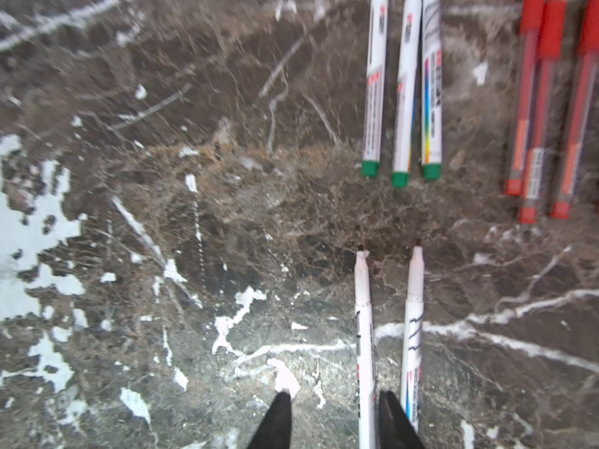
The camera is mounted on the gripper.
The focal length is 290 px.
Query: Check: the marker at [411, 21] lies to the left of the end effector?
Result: Nope
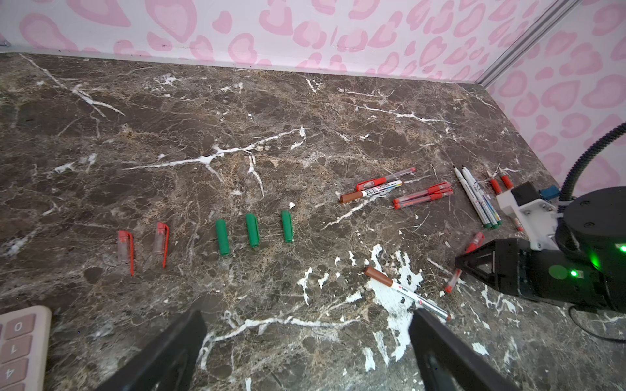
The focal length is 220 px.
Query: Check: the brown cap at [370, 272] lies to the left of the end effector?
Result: Nope
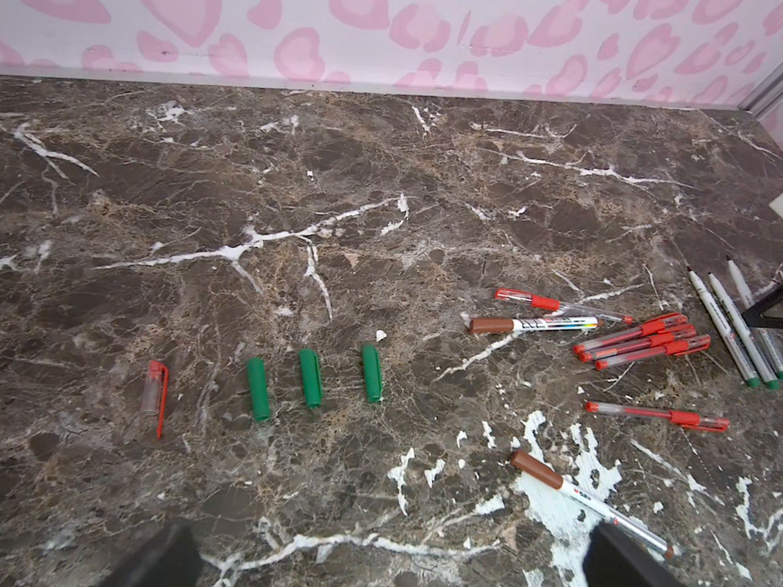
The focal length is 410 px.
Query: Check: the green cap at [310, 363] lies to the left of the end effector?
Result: Yep
